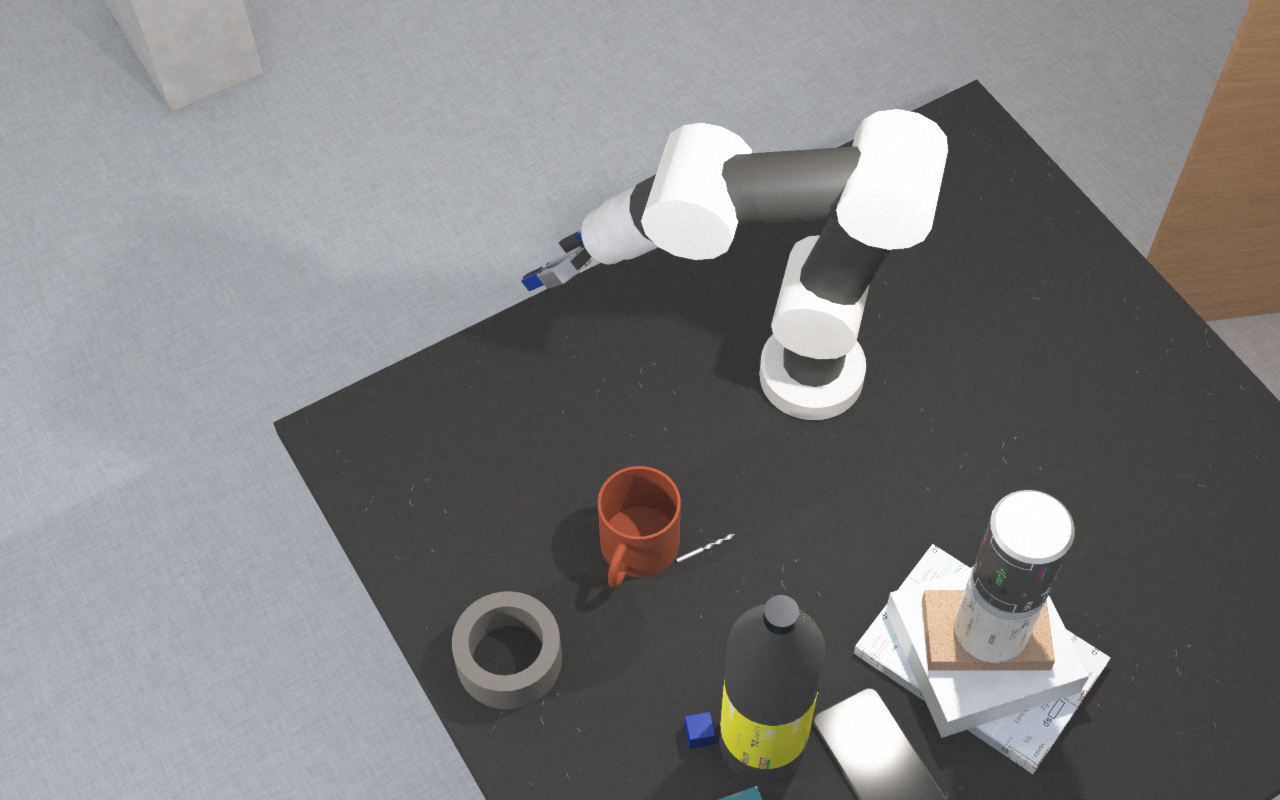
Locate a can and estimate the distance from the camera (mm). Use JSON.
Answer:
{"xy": [1023, 551], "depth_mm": 1513}

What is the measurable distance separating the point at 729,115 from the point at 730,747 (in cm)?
165.9

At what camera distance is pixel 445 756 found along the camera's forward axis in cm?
247.9

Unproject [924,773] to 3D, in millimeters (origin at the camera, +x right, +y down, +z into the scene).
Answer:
(283, 372, 1718)

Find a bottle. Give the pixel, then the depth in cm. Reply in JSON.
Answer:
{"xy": [770, 689], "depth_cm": 152.3}

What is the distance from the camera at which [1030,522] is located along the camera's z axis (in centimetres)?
152.8

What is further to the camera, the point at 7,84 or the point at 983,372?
the point at 7,84

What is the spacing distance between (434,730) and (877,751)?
0.947m

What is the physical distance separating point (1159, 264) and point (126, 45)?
1.896m

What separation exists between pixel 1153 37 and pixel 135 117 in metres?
1.874

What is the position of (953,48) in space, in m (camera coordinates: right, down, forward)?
(0.580, -0.650, 3.189)

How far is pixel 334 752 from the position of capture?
8.149ft

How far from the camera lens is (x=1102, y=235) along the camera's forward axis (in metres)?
2.077

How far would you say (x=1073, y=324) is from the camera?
79.12 inches

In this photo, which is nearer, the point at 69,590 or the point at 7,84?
the point at 69,590

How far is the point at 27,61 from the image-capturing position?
3193mm

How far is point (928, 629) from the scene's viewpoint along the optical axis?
1.714m

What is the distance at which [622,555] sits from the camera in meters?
1.773

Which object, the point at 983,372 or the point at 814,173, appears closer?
the point at 814,173
